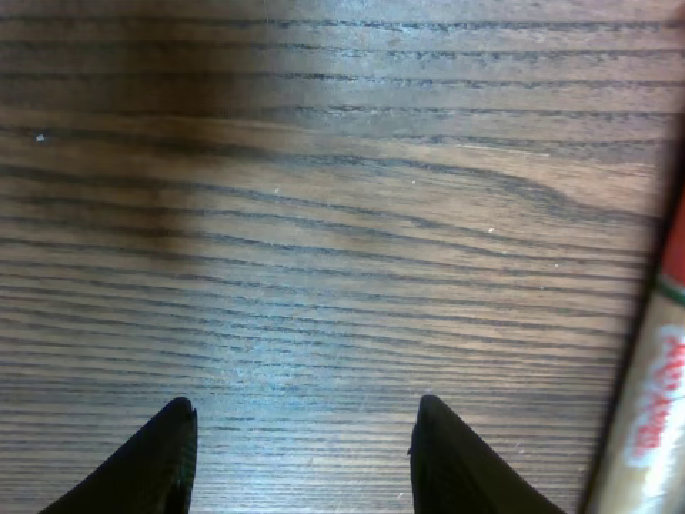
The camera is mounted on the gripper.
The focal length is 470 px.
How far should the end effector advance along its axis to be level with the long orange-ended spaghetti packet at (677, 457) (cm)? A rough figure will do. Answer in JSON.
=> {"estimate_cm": 4}
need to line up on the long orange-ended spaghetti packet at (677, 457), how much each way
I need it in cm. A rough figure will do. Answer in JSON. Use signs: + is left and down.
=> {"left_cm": -13, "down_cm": 5}
